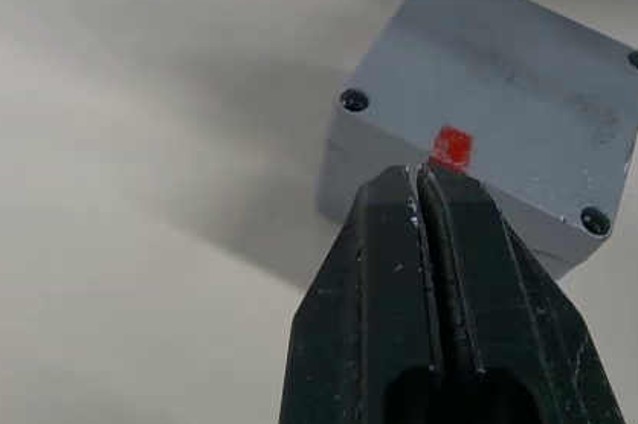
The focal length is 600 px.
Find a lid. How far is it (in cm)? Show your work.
Location: (507, 99)
Endpoints: (378, 40), (634, 142)
Size in the image = sqrt((634 - 378)^2 + (142 - 40)^2) = 276 px
Real size: about 7.7 cm
Depth = focal length * real size / size in the image = 600 * 7.7 / 276 = 16.7 cm
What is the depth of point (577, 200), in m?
0.151
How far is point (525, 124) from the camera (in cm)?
16.2
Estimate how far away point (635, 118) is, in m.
0.170
